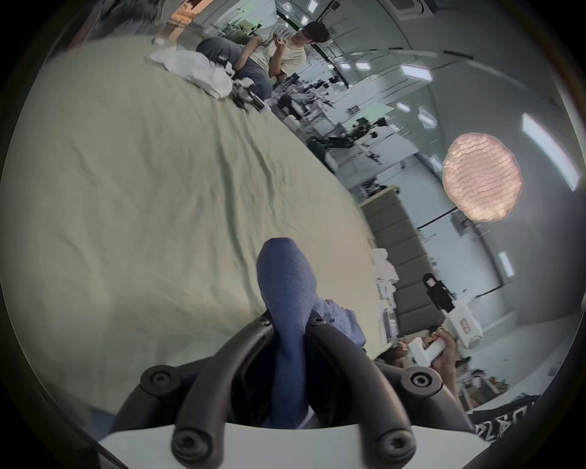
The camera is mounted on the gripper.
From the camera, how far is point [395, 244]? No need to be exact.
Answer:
approximately 114 cm
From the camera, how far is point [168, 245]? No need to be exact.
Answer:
approximately 18 cm
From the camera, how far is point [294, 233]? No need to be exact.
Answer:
approximately 43 cm
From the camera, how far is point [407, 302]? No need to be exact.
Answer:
approximately 91 cm
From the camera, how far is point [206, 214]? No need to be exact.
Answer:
approximately 25 cm
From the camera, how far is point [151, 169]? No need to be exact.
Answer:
approximately 19 cm
